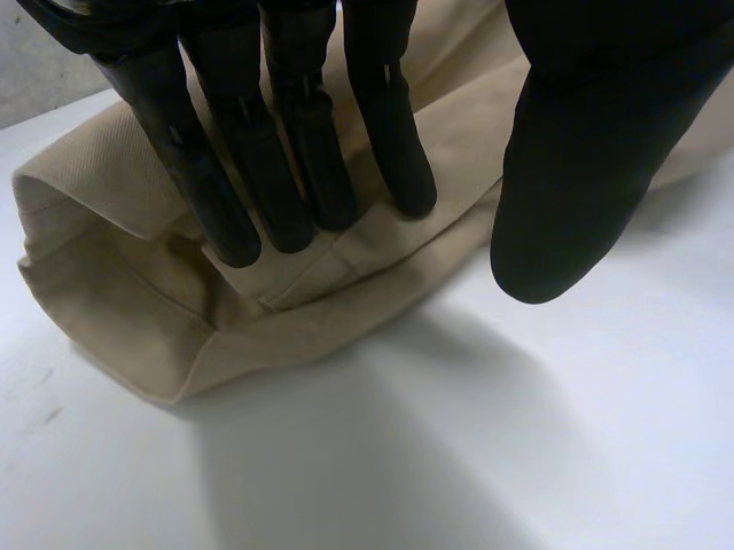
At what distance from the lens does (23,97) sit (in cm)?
56.9

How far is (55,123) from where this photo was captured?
545 mm
